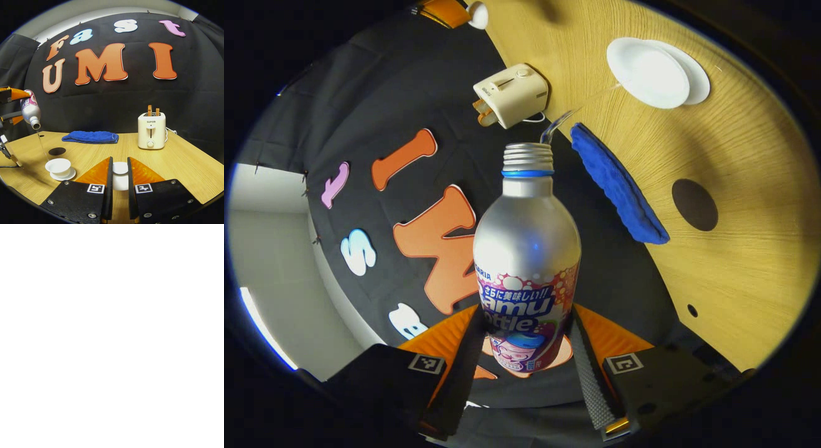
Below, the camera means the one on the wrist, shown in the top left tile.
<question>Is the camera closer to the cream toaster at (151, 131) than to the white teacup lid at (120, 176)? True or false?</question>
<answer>false</answer>
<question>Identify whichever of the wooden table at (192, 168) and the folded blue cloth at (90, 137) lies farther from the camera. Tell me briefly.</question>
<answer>It would be the folded blue cloth.</answer>
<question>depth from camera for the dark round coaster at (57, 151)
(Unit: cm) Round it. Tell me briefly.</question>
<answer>43 centimeters or so.</answer>
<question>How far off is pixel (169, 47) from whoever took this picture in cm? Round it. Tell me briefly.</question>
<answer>Estimated at 42 centimeters.</answer>
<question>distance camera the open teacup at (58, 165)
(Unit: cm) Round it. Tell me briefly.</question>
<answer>Close to 22 centimeters.</answer>
